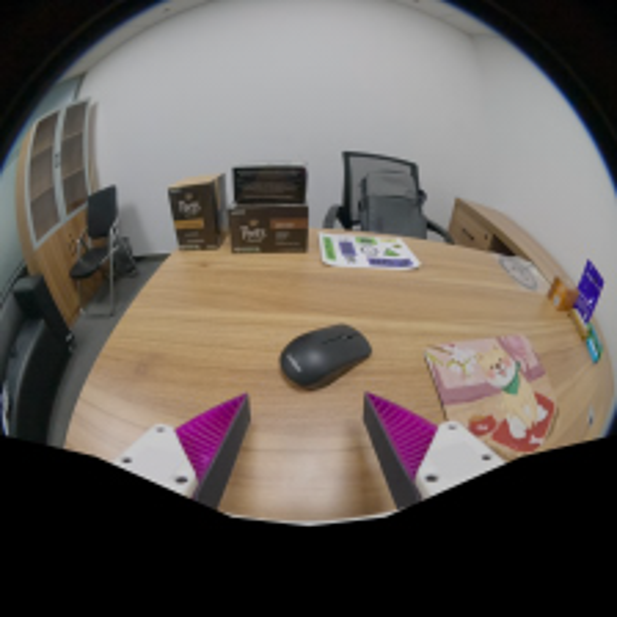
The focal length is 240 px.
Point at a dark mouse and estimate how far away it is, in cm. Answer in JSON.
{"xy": [312, 362], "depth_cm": 23.9}
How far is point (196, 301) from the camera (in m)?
0.34
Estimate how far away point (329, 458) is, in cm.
19.0
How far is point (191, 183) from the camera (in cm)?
36.8
